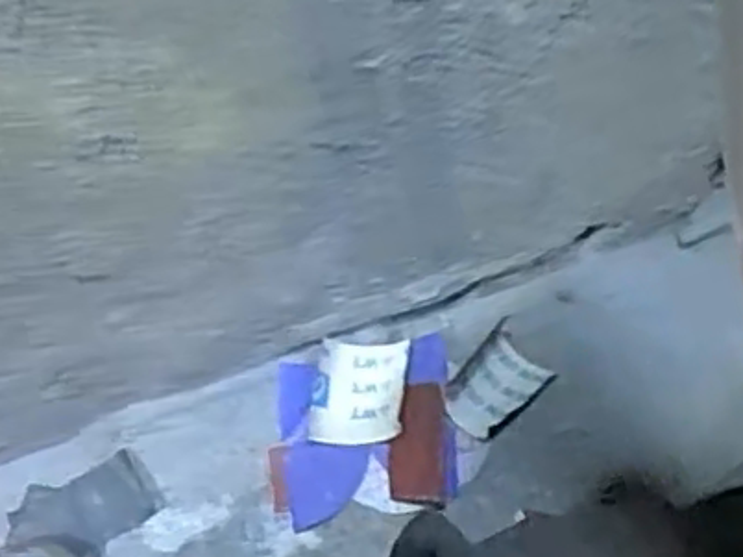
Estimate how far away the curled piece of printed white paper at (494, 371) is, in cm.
88.8
